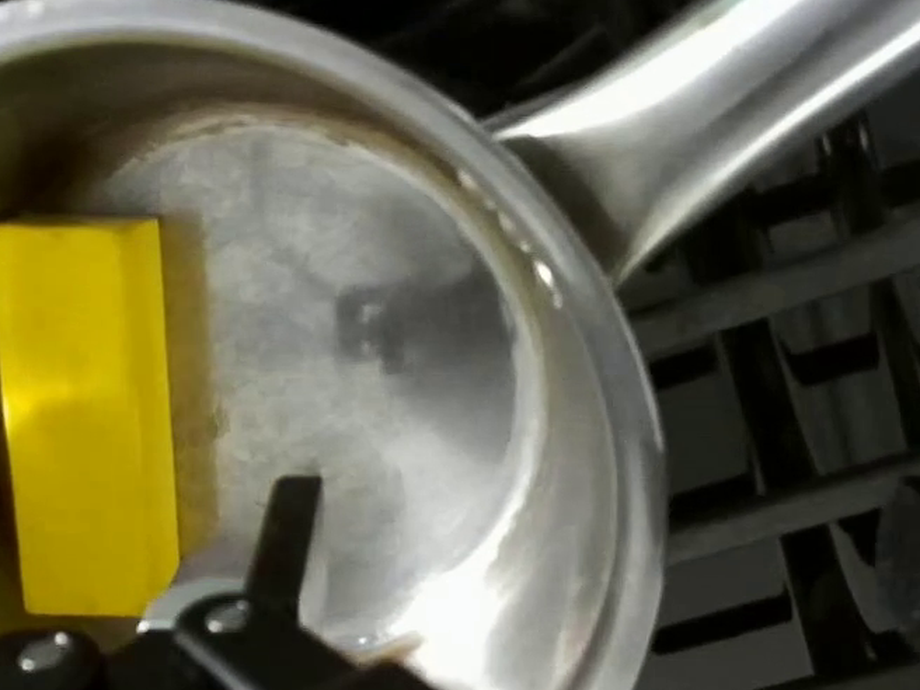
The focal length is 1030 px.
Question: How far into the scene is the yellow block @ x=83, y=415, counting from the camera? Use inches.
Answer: 8.1

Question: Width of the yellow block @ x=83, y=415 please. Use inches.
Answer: 1.3

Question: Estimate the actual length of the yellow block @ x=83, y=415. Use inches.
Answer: 3.3

